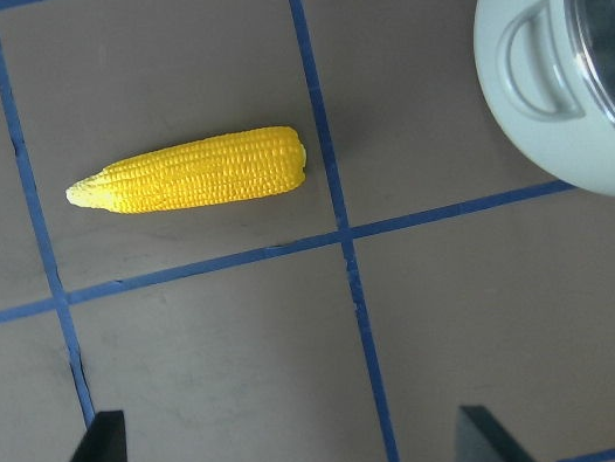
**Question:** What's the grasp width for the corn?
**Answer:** Around 4.6 cm.

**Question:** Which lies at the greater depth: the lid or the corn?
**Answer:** The corn.

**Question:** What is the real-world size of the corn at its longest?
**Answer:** Around 18.1 cm.

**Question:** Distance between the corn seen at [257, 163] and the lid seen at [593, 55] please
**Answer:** Around 21.4 cm.

